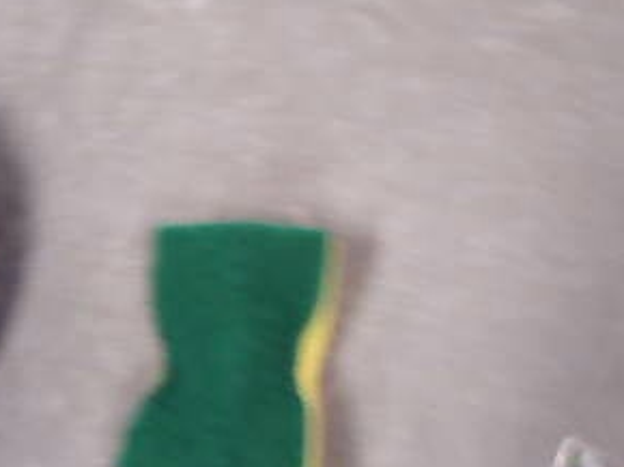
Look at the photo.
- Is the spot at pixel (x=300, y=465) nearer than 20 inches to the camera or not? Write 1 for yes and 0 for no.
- 1
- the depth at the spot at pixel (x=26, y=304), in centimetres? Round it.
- The camera is 39 centimetres from the spot at pixel (x=26, y=304).
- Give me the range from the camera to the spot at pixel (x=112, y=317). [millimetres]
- Its depth is about 382 millimetres.
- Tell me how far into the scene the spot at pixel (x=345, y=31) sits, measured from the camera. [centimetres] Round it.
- About 42 centimetres.
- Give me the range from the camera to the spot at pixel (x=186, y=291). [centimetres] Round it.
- It's about 34 centimetres away.
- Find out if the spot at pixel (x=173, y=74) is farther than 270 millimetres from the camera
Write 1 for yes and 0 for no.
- 1
